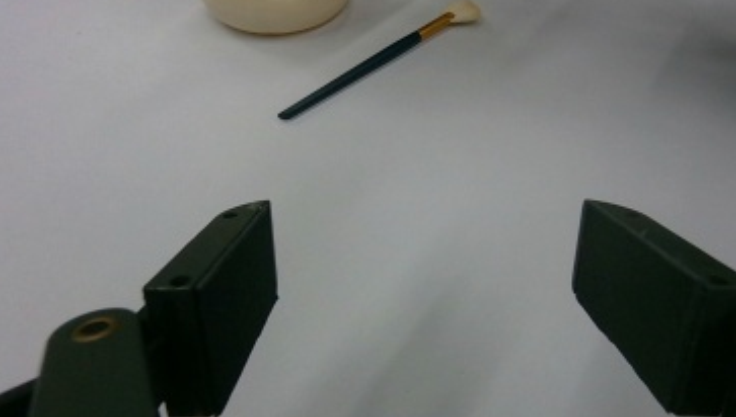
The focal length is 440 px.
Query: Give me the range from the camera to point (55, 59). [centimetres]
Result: 27.6 cm.
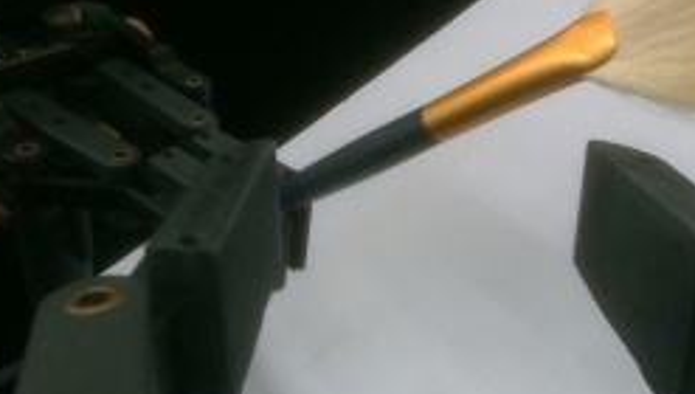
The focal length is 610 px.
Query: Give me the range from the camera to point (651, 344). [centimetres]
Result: 7.8 cm.
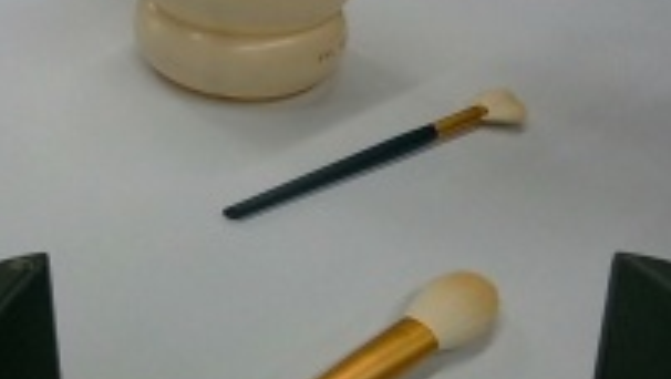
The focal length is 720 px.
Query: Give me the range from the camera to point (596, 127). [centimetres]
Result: 36.4 cm.
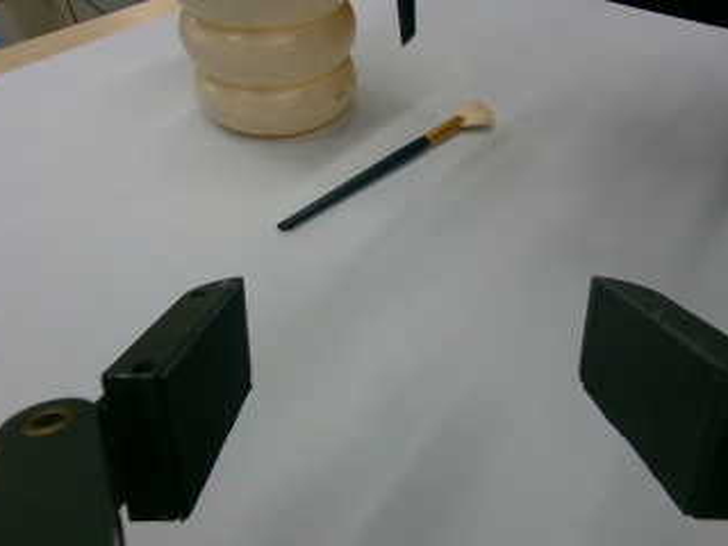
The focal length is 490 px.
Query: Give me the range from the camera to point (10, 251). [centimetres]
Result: 24.0 cm.
